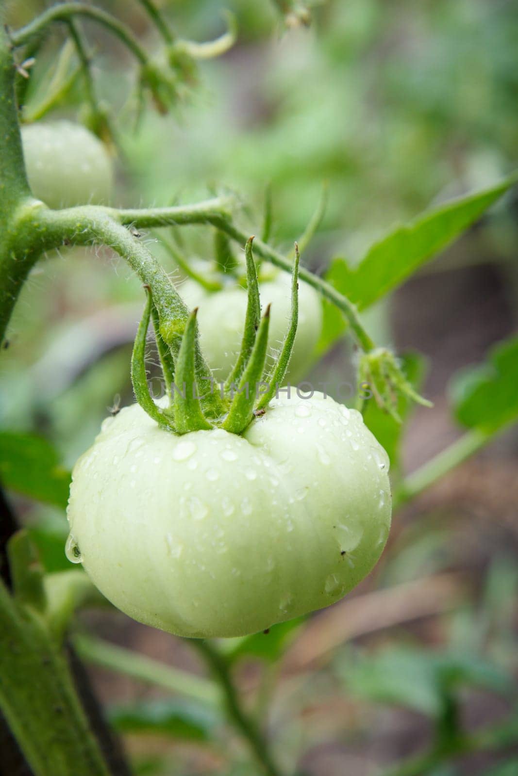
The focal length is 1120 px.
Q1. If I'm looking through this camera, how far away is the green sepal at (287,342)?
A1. 23.1cm

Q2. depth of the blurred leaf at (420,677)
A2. 48.5cm

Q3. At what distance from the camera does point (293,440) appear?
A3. 23.3cm

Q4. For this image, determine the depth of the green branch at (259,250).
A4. 27.6cm

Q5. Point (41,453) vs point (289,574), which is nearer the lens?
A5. Point (289,574)

